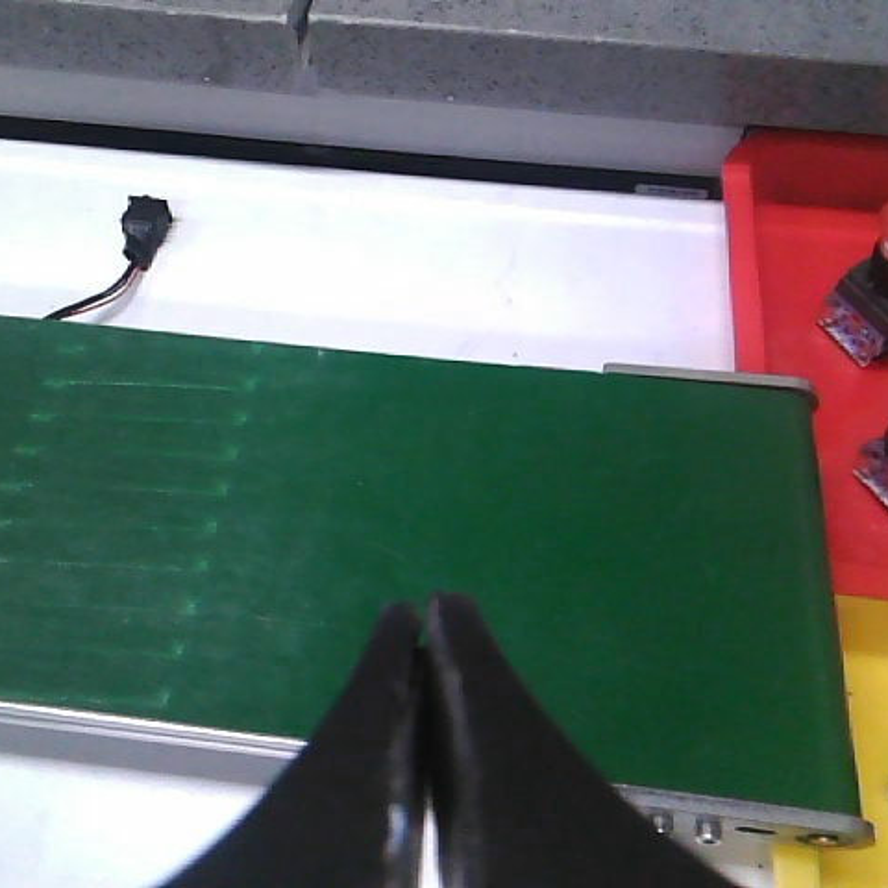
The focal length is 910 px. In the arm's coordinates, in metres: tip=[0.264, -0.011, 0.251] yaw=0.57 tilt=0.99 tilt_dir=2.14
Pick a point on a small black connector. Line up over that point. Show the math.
Small black connector: pixel (147, 221)
Spot straight below the gripper: below the image
Gap right in the image ~ -0.145 m
Gap up in the image ~ 0.321 m
Image right, in the arm's axes = (cos(yaw), sin(yaw)) = (cos(0.57), sin(0.57)) = (0.842, 0.540)
Image up, in the arm's axes = (-sin(yaw), cos(yaw)) = (-0.540, 0.842)
Move = gap right * image right + gap up * image up = -0.145 * (0.842, 0.540) + 0.321 * (-0.540, 0.842) = (-0.295, 0.192) m
Goal = tip + move = (0.264, -0.011) + (-0.295, 0.192) = (-0.031, 0.181) m
Distance to move = sqrt((-0.295)**2 + 0.192**2) = 0.352 m
Lined up already (within 0.02 m)? 0.352 >= 0.02, so no
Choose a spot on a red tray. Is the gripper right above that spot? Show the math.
Red tray: pixel (803, 193)
Spot straight below the gripper: below the image
Gap right in the image ~ 0.192 m
Gap up in the image ~ 0.328 m
Image right, in the arm's axes = (cos(yaw), sin(yaw)) = (cos(0.57), sin(0.57)) = (0.842, 0.540)
Image up, in the arm's axes = (-sin(yaw), cos(yaw)) = (-0.540, 0.842)
Move = gap right * image right + gap up * image up = 0.192 * (0.842, 0.540) + 0.328 * (-0.540, 0.842) = (-0.015, 0.380) m
Goal = tip + move = (0.264, -0.011) + (-0.015, 0.380) = (0.249, 0.369) m
Distance to move = sqrt((-0.015)**2 + 0.380**2) = 0.380 m
Lined up (within 0.02 m)? 0.380 >= 0.02, so no
